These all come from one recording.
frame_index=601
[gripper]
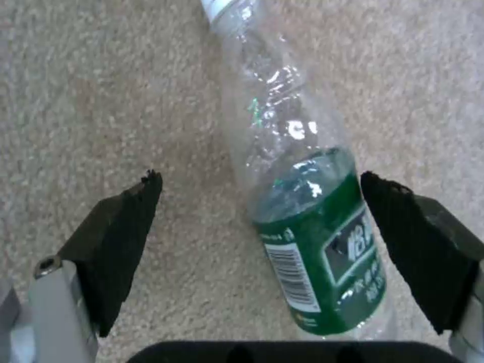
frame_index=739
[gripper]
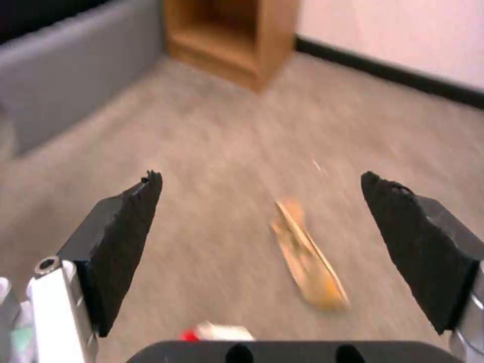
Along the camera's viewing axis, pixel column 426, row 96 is 33 in out.
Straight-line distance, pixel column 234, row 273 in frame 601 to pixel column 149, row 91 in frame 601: 3 in.
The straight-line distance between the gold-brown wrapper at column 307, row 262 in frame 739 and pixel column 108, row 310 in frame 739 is 15 in.
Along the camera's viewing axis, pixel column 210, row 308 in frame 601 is 6 in out.
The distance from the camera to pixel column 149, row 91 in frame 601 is 5 in.
